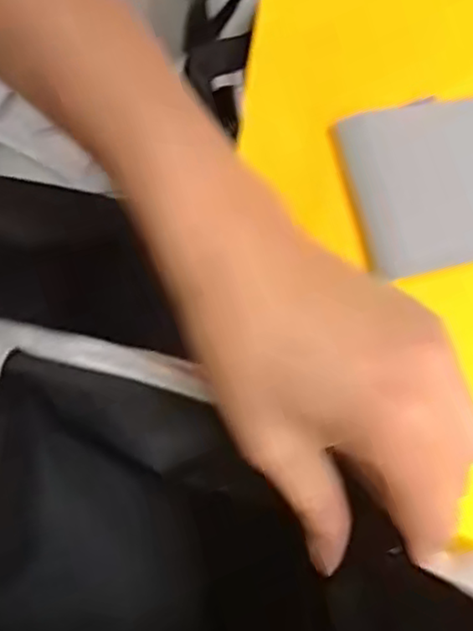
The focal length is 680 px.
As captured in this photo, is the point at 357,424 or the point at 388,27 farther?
the point at 388,27

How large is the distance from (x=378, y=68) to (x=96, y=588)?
1.162 feet

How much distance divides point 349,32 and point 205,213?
26.1cm

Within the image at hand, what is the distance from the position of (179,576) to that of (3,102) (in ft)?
2.01

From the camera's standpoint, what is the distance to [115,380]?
0.27 meters

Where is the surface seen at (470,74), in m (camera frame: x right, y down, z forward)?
(0.169, -0.174, 0.453)

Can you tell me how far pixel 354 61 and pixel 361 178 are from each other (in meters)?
0.12

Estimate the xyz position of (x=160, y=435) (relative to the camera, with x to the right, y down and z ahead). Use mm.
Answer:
(-28, 46, 286)

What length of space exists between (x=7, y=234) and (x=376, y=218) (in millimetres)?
191

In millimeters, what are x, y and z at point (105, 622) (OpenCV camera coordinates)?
(-56, 136, 342)

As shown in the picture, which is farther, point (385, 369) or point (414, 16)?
point (414, 16)

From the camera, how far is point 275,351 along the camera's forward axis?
0.720 feet

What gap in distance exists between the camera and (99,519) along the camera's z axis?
352mm

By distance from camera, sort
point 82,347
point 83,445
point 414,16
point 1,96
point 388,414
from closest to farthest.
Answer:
point 388,414, point 82,347, point 83,445, point 414,16, point 1,96

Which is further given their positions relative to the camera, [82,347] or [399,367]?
[82,347]

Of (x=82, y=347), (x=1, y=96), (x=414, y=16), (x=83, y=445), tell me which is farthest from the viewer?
(x=1, y=96)

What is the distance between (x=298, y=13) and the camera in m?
0.42

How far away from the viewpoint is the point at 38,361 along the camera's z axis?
260 mm

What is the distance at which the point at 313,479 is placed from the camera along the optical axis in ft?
0.77

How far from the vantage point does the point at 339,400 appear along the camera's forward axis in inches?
8.11

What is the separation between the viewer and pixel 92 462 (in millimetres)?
351

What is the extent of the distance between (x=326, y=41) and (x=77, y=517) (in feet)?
1.05

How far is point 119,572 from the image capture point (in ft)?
1.15
